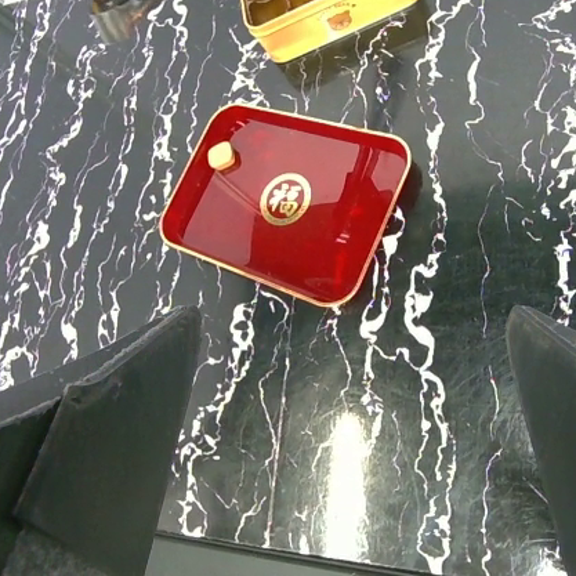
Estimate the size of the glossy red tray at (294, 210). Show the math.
Physical size ≈ 16.8 cm
Edges: (251, 278), (314, 121)
Size in pixels = √((314 - 251)² + (278 - 121)²) = 169 px
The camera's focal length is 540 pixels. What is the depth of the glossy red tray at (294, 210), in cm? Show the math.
Depth = focal length · physical size / size in pixels = 540 · 16.8 / 169 = 53.7 cm
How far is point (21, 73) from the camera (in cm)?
77.7
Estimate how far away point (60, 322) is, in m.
0.591
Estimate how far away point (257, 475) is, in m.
0.456
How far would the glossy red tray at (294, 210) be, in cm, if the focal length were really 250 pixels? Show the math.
Depth = focal length · physical size / size in pixels = 250 · 16.8 / 169 = 24.9 cm
